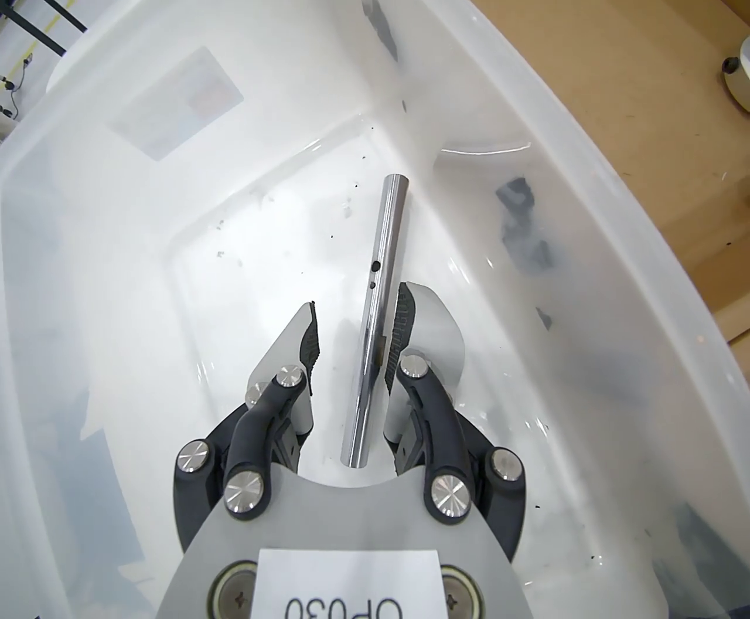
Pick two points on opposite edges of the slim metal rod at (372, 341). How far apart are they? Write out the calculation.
Real span ≈ 14.9 cm
Opposite edges: (353, 467), (398, 175)
Span in pixels = sqrt((398 - 353)^2 + (467 - 175)^2) = 295 px
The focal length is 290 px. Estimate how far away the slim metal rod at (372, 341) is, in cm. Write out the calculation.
Distance = focal length * real span / span in pixels = 290 * 14.9 / 295 = 14.6 cm
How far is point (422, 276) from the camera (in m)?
0.151
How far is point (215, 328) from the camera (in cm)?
18.7
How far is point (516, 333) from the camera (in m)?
0.129
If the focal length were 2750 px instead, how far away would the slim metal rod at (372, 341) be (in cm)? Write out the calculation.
Distance = focal length * real span / span in pixels = 2750 * 14.9 / 295 = 138.9 cm
